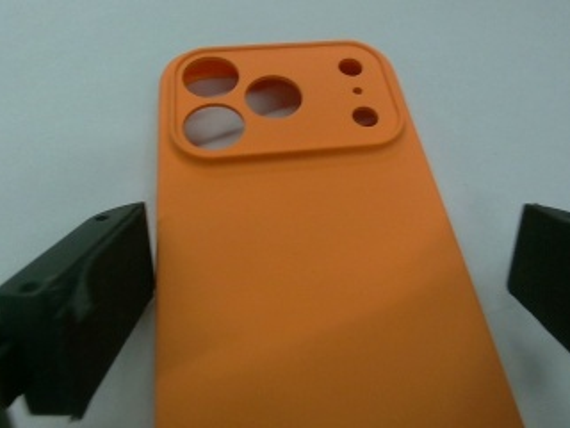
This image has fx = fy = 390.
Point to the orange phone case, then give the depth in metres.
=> (305, 259), 0.093 metres
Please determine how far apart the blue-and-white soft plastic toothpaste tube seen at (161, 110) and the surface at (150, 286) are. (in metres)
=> no blue-and-white soft plastic toothpaste tube in view
